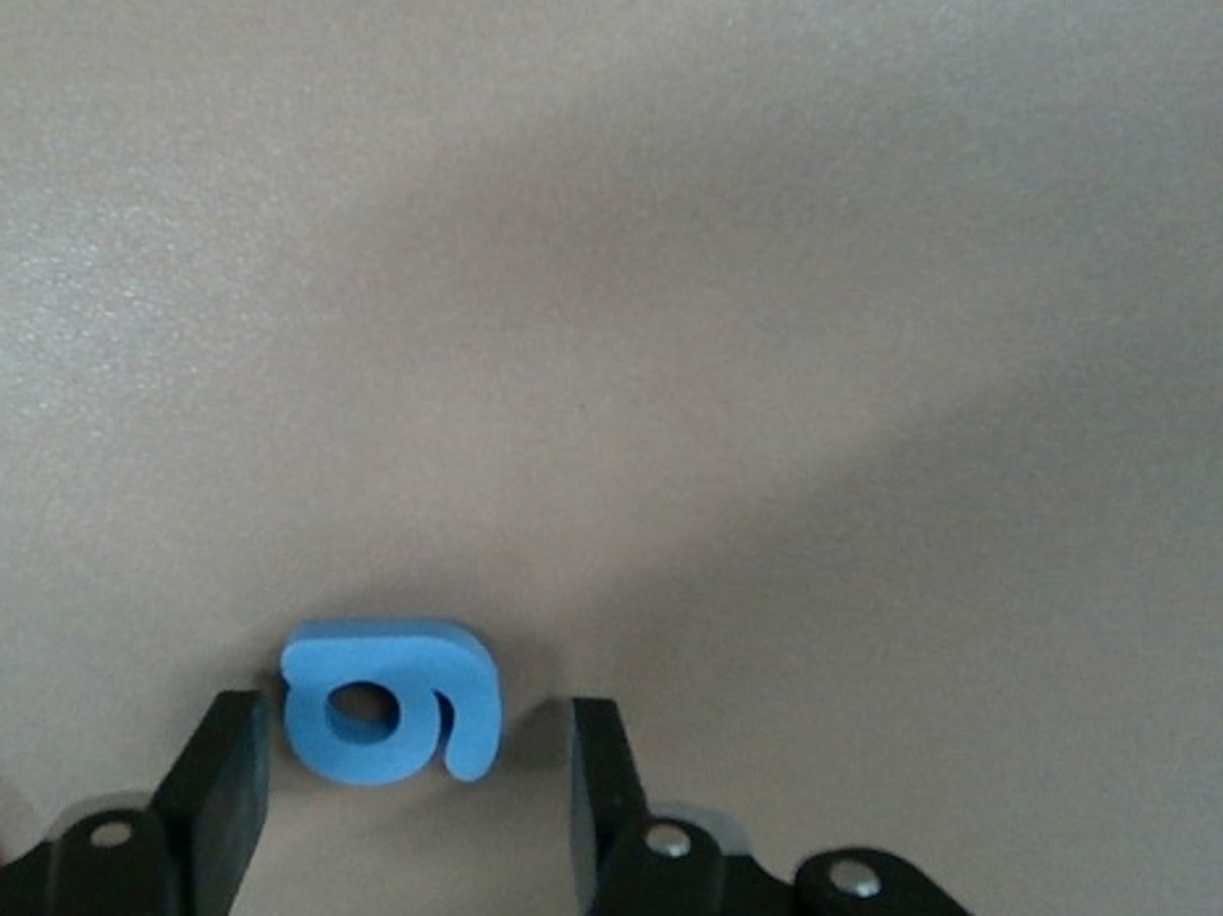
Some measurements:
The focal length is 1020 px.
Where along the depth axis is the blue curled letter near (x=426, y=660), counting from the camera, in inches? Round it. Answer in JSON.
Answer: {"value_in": 6}
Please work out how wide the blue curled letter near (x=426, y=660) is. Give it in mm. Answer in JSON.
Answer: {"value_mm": 32}
